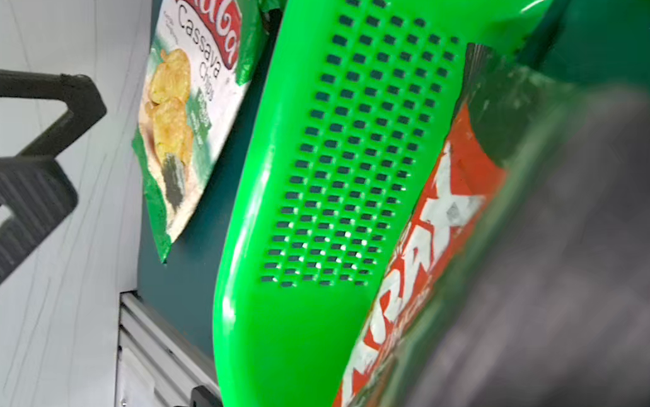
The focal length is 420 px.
the spot at pixel (272,87) z-depth:
187 millimetres
camera-to-spot at pixel (316,31) distance:
175 millimetres
the spot at pixel (316,31) ↔ the spot at pixel (521,9) distance:
96 millimetres
depth reading for the spot at pixel (521,9):
198 millimetres
the spot at pixel (620,34) to the spot at pixel (321,163) dist:
123 millimetres
the spot at pixel (305,212) depth (from camera):
208 millimetres
the spot at pixel (620,34) z distance from camera:
159 millimetres
